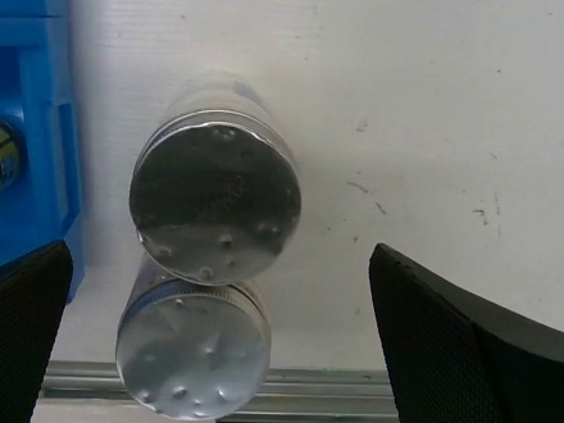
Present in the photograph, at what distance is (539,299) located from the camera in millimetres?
370

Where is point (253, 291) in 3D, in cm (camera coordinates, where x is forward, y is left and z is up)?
(18.8, 1.1, -3.0)

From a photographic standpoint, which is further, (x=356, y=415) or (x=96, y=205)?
(x=356, y=415)

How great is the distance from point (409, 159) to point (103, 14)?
20.2cm

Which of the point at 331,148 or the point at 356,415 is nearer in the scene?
the point at 331,148

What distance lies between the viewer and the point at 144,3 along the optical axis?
0.27m

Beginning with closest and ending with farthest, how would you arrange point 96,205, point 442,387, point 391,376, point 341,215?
point 442,387 → point 391,376 → point 96,205 → point 341,215

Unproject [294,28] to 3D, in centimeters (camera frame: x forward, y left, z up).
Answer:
(28.5, -0.7, 10.5)

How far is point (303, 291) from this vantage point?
1.141 ft

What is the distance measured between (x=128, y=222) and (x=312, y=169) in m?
0.12

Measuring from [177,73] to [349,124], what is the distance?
0.353 feet

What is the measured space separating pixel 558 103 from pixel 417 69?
0.09m

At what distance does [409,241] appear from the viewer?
0.34 metres

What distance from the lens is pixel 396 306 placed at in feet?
0.42

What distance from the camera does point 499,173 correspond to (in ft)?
1.09

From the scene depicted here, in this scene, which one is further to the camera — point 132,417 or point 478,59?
point 132,417

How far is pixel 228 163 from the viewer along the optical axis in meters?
0.16

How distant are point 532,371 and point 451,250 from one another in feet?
0.95

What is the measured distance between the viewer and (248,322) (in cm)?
17.8

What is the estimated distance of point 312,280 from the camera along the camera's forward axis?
345mm

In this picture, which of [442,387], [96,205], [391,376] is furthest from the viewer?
[96,205]

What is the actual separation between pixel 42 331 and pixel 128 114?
191 mm

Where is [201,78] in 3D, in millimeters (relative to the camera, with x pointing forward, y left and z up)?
(290, 47, 78)
